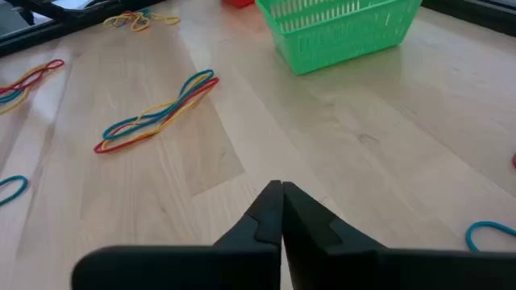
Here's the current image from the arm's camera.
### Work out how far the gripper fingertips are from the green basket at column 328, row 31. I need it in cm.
Approximately 19.7 cm.

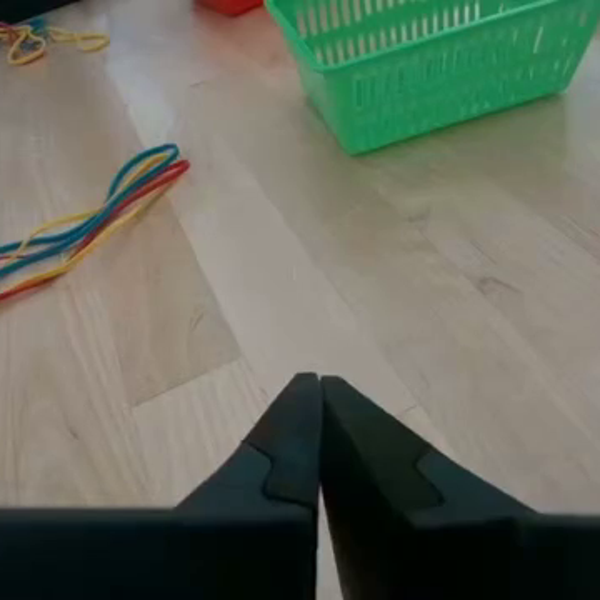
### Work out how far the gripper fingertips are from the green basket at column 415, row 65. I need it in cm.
Approximately 19.7 cm.

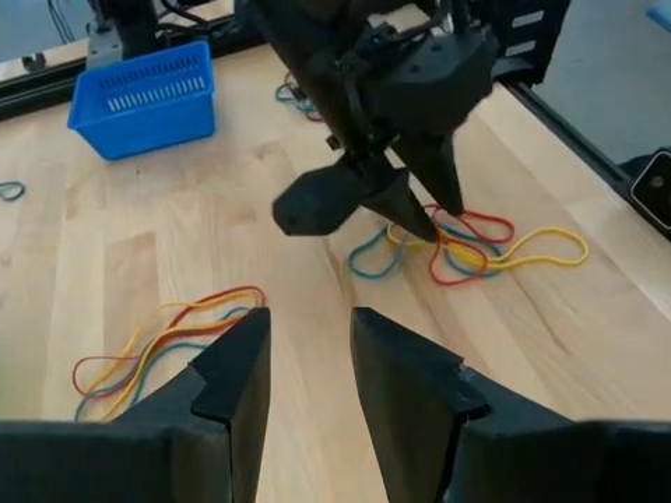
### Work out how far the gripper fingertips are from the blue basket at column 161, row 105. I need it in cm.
Approximately 39.2 cm.

